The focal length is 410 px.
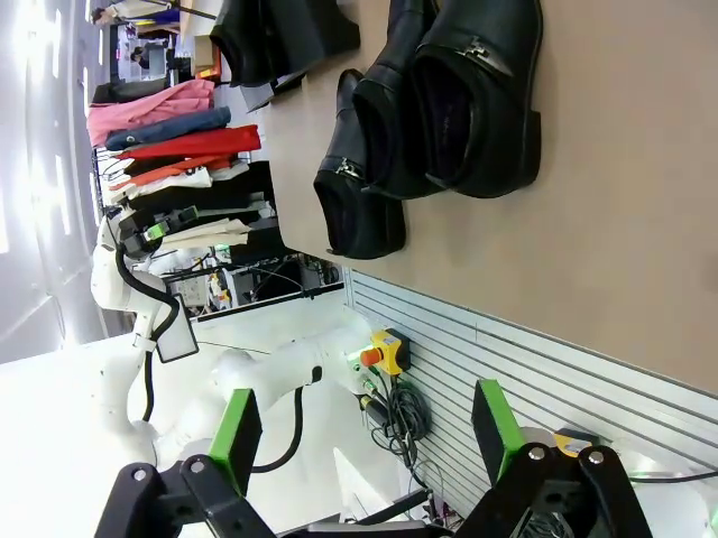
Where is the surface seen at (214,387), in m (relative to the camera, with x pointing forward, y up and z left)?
(0.867, -0.249, 0.327)

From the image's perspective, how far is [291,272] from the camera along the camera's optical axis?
3750 millimetres

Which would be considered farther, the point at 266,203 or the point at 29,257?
the point at 29,257

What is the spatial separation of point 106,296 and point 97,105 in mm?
1527

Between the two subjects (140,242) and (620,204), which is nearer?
(620,204)

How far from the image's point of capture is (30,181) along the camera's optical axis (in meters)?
3.057

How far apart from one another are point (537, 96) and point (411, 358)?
0.679m

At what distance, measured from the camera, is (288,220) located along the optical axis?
3.270ft

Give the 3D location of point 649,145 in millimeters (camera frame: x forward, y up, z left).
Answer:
(234, 97, -213)

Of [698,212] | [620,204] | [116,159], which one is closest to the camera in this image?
[698,212]

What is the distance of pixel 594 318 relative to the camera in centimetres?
31.8

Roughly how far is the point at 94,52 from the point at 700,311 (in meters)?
8.496

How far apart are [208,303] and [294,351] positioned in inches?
116.87

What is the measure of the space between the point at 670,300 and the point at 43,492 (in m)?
2.025

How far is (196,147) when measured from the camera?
1812 millimetres

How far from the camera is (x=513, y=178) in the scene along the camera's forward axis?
32.1 cm

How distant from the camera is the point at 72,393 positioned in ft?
4.287

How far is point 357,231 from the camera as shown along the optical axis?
531mm

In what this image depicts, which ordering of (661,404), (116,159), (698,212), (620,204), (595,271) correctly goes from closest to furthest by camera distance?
(698,212) → (620,204) → (595,271) → (661,404) → (116,159)

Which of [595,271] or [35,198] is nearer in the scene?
[595,271]

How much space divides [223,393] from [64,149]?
526.9 cm

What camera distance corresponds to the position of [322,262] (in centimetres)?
338.7

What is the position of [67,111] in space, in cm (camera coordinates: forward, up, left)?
(431.0, 232.3, 405.8)
